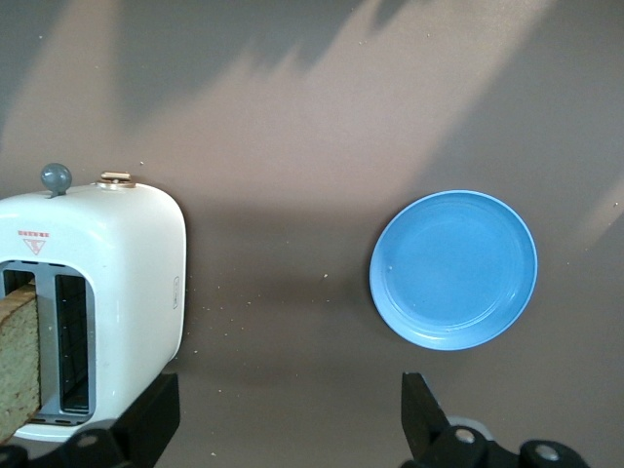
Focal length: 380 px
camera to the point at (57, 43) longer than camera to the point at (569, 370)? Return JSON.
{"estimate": false}
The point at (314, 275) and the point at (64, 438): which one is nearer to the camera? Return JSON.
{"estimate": "point at (64, 438)"}
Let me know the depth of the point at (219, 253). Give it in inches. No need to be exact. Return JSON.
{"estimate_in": 18}
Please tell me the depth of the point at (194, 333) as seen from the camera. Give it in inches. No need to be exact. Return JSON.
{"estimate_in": 19}
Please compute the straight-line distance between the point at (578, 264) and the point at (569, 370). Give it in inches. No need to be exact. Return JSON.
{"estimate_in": 6}
